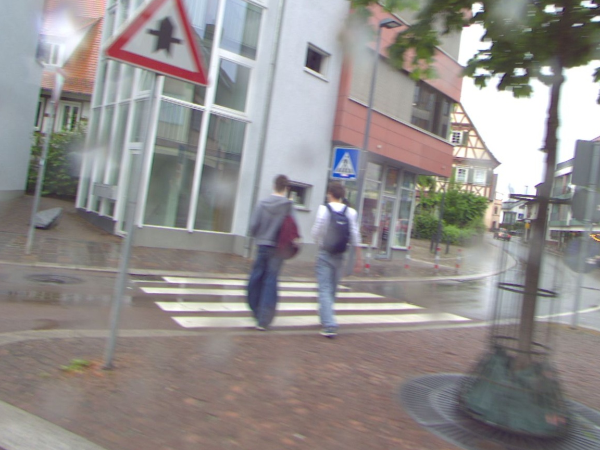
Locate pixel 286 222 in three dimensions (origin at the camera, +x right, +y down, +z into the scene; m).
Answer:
(-0.15, -0.03, 6.11)

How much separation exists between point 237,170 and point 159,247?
2930mm

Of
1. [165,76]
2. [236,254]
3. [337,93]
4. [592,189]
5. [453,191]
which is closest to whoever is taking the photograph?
[165,76]

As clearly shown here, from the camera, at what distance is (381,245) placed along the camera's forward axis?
63.9 ft

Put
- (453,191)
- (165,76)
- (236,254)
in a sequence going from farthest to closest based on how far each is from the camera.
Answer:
(453,191) → (236,254) → (165,76)

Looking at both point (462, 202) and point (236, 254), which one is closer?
point (236, 254)

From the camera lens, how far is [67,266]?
888cm

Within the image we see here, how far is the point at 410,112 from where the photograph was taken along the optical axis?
17.2m

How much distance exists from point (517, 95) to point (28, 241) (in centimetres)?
951

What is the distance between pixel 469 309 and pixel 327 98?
7.14 m

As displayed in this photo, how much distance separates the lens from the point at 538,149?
13.2 ft

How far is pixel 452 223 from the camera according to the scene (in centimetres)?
3856

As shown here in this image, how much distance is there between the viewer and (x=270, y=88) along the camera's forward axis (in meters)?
12.9

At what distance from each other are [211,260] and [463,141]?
34.4 m

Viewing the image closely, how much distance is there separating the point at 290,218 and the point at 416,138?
1232 cm

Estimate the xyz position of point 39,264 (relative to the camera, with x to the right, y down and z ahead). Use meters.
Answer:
(-4.18, 0.61, 8.71)

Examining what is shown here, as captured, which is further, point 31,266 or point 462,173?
point 462,173

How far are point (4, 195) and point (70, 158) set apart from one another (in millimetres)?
4354

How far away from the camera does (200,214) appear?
15712mm

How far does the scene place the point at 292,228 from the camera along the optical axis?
6180 mm

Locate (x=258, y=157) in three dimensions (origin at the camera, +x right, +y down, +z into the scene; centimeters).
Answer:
(-105, -166, 1310)

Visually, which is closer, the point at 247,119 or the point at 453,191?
the point at 247,119

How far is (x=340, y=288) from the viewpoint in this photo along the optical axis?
20.9ft
